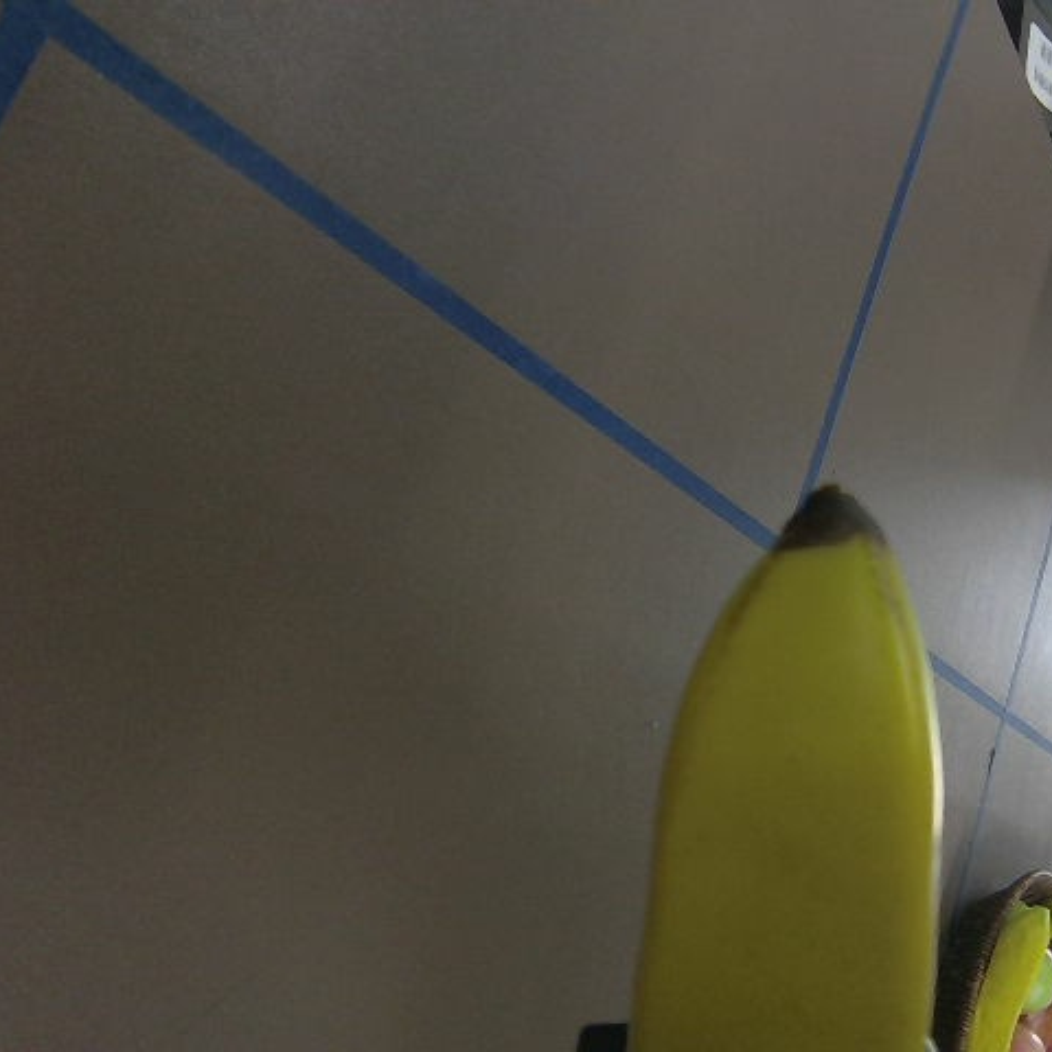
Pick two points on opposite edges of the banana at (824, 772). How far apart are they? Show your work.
True span ≈ 3.1 cm
Edge pixels: (666, 766), (938, 777)
Span in the image = √((938 - 666)² + (777 - 766)²) = 272 px
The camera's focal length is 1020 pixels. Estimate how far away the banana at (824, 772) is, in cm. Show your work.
Depth = focal length × true span / span in the image = 1020 × 3.1 / 272 = 11.6 cm
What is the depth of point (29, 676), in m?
0.26
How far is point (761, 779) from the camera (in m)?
0.11
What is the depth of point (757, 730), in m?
0.11
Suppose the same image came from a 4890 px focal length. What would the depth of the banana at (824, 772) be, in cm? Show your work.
Depth = focal length × true span / span in the image = 4890 × 3.1 / 272 = 55.7 cm
